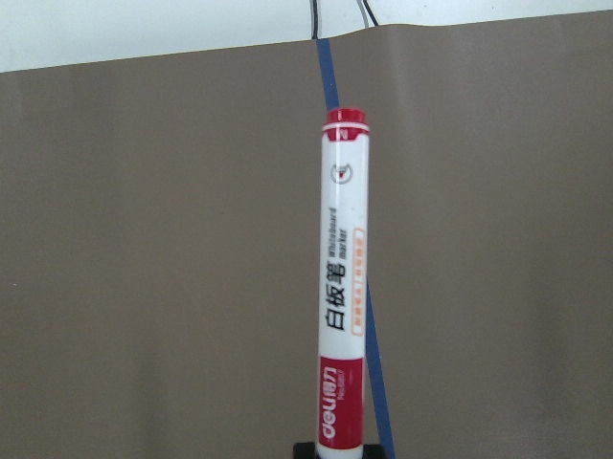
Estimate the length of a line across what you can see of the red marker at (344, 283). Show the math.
Physical size ≈ 1.2 cm
Edges: (320, 283), (365, 284)
Size in pixels = sqrt((365 - 320)^2 + (284 - 283)^2) = 45 px
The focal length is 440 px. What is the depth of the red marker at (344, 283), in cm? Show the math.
Depth = focal length * physical size / size in pixels = 440 * 1.2 / 45 = 11.7 cm
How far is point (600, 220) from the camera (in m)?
0.335
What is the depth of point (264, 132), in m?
0.334
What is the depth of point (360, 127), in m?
0.115
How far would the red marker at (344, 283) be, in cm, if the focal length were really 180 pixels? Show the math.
Depth = focal length * physical size / size in pixels = 180 * 1.2 / 45 = 4.8 cm
